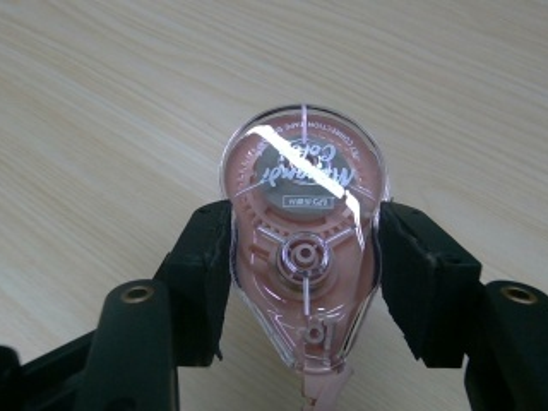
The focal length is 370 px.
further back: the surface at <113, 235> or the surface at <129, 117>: the surface at <129, 117>
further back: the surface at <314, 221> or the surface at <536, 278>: the surface at <536, 278>
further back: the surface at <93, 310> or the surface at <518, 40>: the surface at <518, 40>
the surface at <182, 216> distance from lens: 0.174 m
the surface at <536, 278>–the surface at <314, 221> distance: 0.141 m
